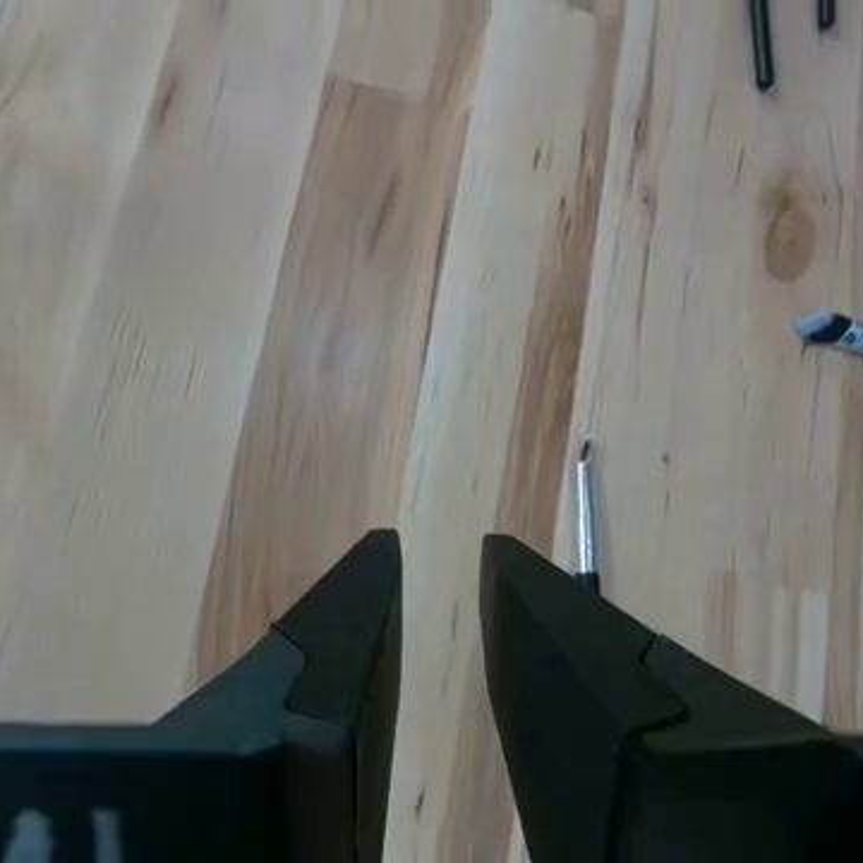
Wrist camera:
- What's the distance to the thin dark-handled brush located at (x=828, y=327) from the camera position?
A. 41.1 cm
B. 13.7 cm
C. 23.8 cm
- C
- Measure the sideways offset of the thin dark-handled brush located at (x=828, y=327) from the jaws.
A. right: 12.6 cm
B. left: 12.6 cm
- A
